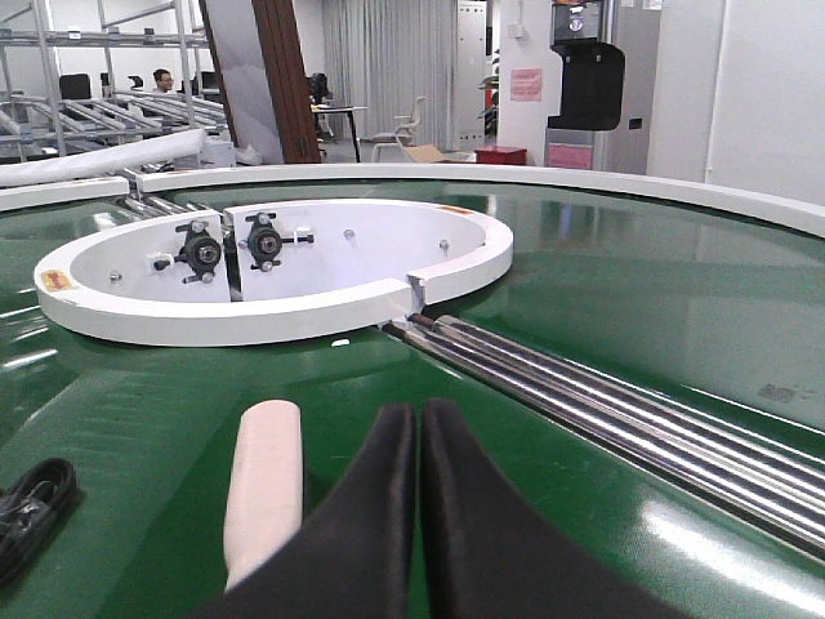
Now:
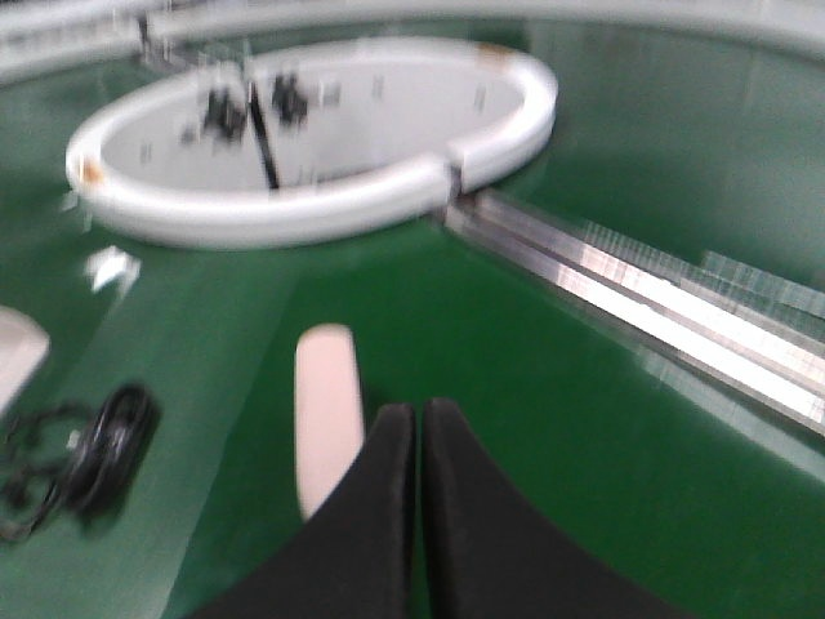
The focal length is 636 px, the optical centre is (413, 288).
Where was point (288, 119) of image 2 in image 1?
[261, 253]
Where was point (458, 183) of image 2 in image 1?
[418, 297]
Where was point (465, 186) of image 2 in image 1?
[426, 300]
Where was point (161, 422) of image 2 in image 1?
[80, 508]
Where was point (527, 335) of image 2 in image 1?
[485, 431]
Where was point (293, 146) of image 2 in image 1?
[263, 278]
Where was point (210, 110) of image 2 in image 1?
[187, 239]
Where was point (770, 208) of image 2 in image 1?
[719, 333]
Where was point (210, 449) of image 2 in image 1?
[132, 531]
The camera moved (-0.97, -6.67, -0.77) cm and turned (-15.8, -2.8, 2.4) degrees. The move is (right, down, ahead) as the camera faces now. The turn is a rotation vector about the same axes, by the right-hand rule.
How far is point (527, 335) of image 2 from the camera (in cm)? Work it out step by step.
In image 1: (485, 431)
Lens distortion: small
Corrected for the turn = (485, 431) rotated by (15.8, 2.8, -2.4) degrees = (517, 250)
Disparity in y = 250 - 335 = -85 px
Pixels from centre = 250 - 288 = -38 px
Depth = (focal length * move down - pixels from centre * move ahead) / disparity = (636 * (-6.67) - (-38) * (-0.77)) / (-85) = (-4242.12 - 29.26) / (-85) = -4271.38 / (-85) = 50.3 cm
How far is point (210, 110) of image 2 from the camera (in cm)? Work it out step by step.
In image 1: (187, 239)
Lens distortion: small
Corrected for the turn = (187, 239) rotated by (15.8, 2.8, -2.4) degrees = (204, 66)
Disparity in y = 66 - 110 = -44 px
Pixels from centre = 66 - 288 = -222 px
Depth = (focal length * move down - pixels from centre * move ahead) / disparity = (636 * (-6.67) - (-222) * (-0.77)) / (-44) = (-4242.12 - 170.94) / (-44) = -4413.06 / (-44) = 100.3 cm
